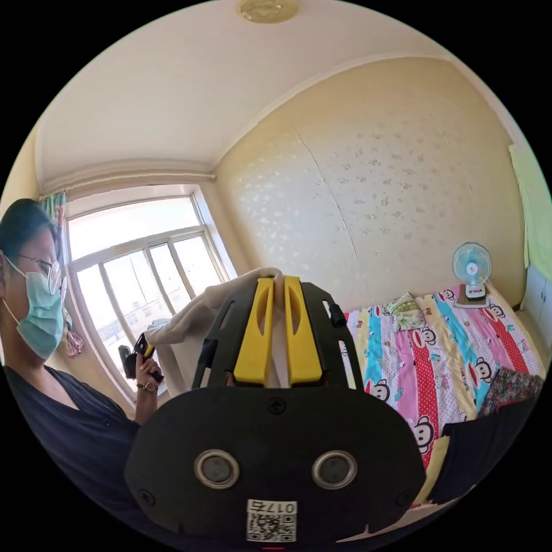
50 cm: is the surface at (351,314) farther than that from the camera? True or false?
True.
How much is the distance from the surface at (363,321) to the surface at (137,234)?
189.0 cm.
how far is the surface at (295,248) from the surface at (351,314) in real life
73.6 cm.
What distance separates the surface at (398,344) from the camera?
70.9 cm.
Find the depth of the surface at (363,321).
107.5 cm.
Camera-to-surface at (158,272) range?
109.2 cm.
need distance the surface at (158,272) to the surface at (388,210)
179.2 cm.
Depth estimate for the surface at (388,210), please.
88.9 cm.
